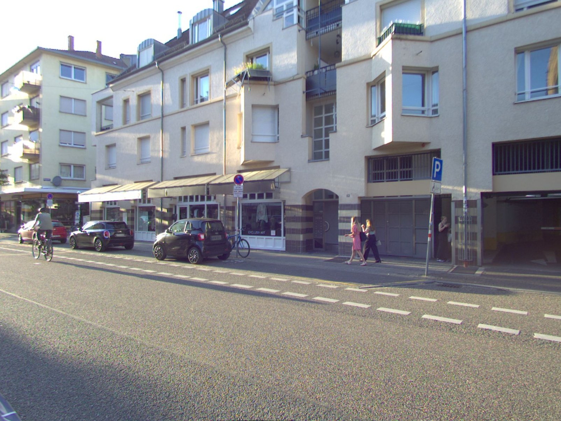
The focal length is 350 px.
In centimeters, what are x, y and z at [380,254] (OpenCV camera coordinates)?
(343, 147, 1227)

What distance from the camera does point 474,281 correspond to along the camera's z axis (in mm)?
9157

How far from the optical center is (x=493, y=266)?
1112 cm

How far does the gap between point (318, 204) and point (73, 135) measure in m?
27.2

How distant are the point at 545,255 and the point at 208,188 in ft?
48.4

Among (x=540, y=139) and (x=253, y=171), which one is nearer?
(x=540, y=139)

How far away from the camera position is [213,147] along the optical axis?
18010mm

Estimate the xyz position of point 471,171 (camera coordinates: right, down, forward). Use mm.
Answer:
(6028, -1221, 11524)

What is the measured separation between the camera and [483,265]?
11320 millimetres

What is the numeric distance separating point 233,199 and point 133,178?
344 inches

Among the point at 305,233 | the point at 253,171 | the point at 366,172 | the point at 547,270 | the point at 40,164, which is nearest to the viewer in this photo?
the point at 547,270

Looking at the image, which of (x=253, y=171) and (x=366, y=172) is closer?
(x=366, y=172)

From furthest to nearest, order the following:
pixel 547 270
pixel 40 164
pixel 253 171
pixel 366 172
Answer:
pixel 40 164, pixel 253 171, pixel 366 172, pixel 547 270

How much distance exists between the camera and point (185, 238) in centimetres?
1200

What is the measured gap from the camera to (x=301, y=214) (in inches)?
589

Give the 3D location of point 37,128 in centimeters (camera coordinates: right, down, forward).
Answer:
(-2245, -732, 3088)

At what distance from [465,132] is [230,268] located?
8.52 meters

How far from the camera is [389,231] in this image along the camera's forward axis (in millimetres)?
14348

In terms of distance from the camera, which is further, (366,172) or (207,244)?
(366,172)

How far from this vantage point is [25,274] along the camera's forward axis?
890 cm

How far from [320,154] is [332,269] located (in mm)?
7285

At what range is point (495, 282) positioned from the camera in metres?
9.07

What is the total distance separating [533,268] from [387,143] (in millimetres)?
5593
